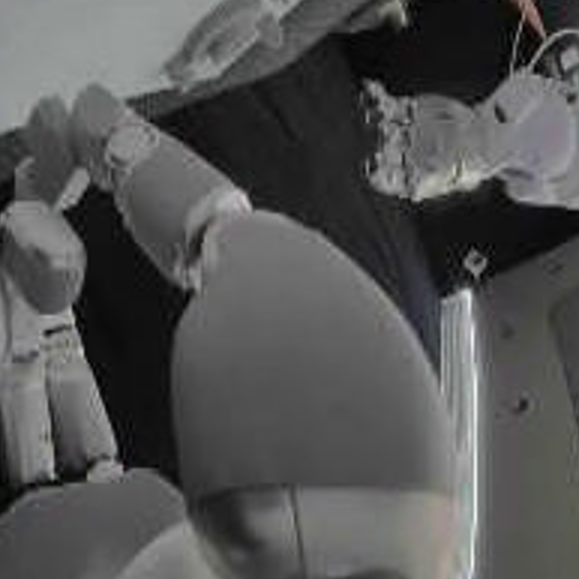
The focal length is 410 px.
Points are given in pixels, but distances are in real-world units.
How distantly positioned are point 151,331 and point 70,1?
601 millimetres

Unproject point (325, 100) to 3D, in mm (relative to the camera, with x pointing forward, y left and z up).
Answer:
(2006, -214, 743)

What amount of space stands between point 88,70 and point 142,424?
0.52 meters

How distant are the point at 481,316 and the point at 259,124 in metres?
2.74

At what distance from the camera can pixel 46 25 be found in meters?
0.12

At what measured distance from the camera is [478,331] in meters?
3.26

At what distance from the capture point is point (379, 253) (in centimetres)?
205.4

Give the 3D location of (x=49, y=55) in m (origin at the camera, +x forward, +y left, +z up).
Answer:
(0.139, 0.098, 0.082)

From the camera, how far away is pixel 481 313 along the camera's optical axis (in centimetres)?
335.5

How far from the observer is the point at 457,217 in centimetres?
342.2

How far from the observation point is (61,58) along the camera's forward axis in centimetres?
15.0

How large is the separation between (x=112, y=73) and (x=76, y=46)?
2.50 inches

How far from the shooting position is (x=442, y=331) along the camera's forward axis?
123.98 inches

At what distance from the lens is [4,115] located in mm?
154

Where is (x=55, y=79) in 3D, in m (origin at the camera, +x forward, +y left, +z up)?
(0.162, 0.109, 0.083)

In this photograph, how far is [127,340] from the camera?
2.045 feet
